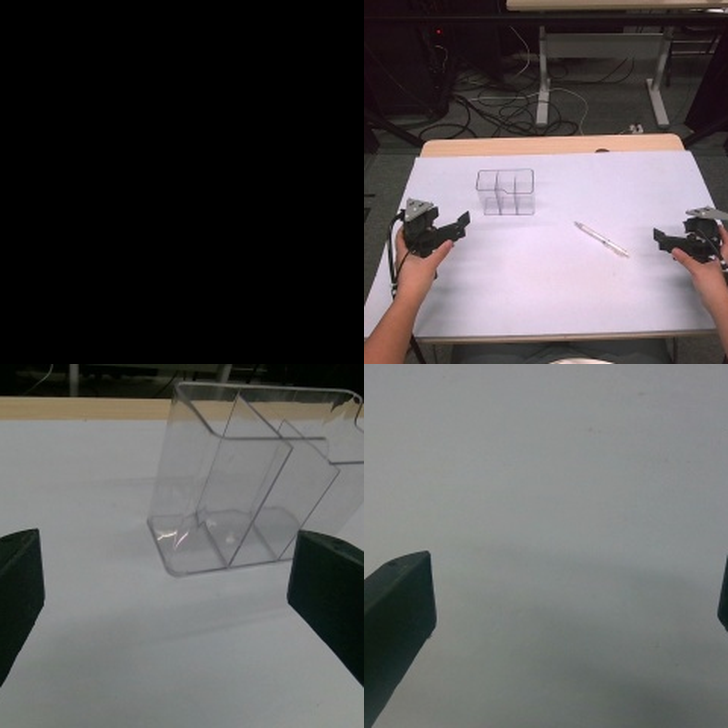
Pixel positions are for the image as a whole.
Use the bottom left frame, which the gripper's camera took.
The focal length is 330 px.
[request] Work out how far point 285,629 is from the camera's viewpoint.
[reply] Point 285,629 sits 212 millimetres from the camera.
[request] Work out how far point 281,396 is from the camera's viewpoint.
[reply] Point 281,396 sits 217 millimetres from the camera.
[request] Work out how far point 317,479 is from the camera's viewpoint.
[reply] Point 317,479 sits 203 millimetres from the camera.
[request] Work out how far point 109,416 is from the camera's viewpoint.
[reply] Point 109,416 sits 391 millimetres from the camera.
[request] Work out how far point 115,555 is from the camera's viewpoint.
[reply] Point 115,555 sits 221 millimetres from the camera.
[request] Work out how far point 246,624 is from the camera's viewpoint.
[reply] Point 246,624 sits 208 millimetres from the camera.
